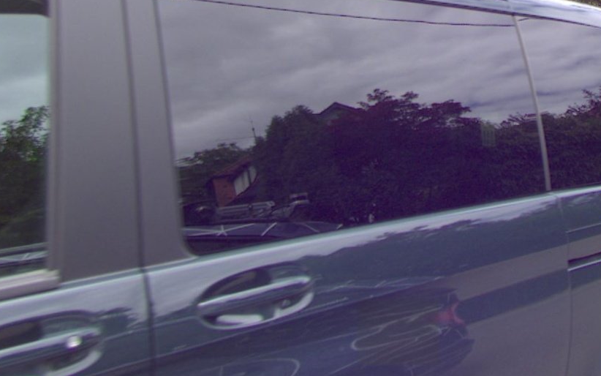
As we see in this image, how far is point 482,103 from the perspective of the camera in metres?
1.95

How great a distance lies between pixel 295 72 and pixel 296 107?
153mm

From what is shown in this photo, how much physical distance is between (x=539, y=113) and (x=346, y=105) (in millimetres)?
685

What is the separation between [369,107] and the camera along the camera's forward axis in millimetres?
1768

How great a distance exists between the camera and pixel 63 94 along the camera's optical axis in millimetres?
1459

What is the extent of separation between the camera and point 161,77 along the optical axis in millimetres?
1517

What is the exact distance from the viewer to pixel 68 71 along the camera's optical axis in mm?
1381

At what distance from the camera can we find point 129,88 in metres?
1.42

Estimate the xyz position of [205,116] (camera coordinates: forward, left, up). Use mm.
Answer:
(1615, 200, 150)

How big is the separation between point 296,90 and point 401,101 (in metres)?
0.37

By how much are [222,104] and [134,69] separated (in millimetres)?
189

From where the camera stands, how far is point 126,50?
1439 millimetres

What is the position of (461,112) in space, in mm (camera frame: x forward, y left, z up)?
(1972, -445, 199)

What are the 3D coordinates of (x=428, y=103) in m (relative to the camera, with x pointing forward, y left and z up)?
(1.94, -0.35, 0.22)

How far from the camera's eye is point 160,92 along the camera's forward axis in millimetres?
1463

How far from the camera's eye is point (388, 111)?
76.5 inches

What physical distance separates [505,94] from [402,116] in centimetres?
30
